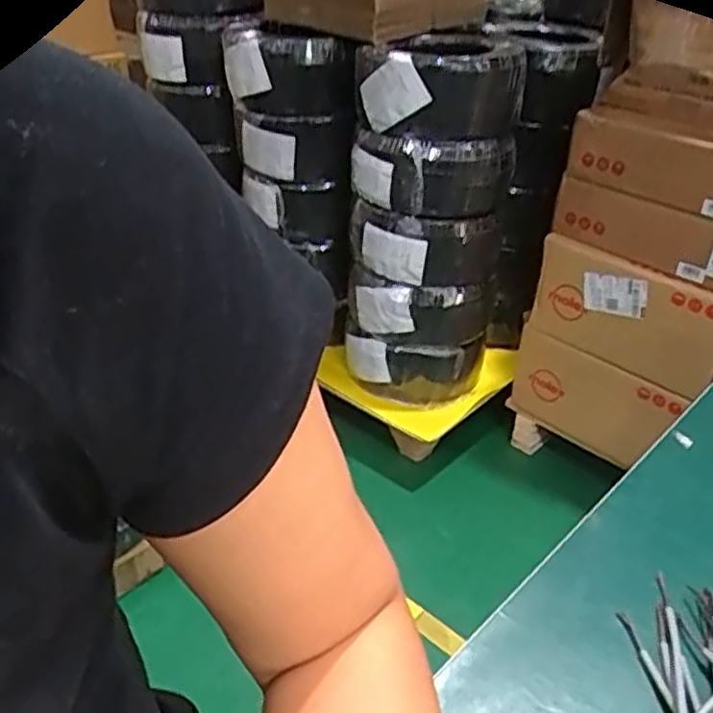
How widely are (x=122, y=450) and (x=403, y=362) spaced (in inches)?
58.24

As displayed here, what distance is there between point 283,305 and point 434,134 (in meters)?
1.331

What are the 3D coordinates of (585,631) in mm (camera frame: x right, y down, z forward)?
(135, 163, 438)

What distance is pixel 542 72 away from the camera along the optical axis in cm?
172.7

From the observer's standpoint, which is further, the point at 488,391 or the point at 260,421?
the point at 488,391

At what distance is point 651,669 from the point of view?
41.1 centimetres

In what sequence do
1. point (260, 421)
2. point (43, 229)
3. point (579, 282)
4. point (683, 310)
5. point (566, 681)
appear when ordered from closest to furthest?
point (43, 229)
point (260, 421)
point (566, 681)
point (683, 310)
point (579, 282)

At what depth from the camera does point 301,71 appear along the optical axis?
1633 mm

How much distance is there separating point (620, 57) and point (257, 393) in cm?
189.1

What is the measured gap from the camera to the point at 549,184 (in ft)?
5.869

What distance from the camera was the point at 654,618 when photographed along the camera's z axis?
447mm

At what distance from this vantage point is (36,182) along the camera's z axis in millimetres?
191

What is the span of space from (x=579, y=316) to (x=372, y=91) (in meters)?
0.646

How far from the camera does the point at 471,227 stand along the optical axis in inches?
62.03

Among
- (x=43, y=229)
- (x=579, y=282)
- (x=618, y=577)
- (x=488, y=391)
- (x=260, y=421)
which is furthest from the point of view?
(x=488, y=391)

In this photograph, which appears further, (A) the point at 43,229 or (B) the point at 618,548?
(B) the point at 618,548

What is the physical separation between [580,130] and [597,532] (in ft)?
4.317

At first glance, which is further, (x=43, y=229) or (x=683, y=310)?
(x=683, y=310)

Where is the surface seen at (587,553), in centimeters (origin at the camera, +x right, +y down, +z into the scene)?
(15.4, 13.1, 49.4)

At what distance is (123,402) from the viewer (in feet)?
0.705

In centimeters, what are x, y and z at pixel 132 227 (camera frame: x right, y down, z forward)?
(-6.2, -3.5, 20.3)

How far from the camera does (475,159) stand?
5.019 feet

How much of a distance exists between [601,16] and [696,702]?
6.146 feet
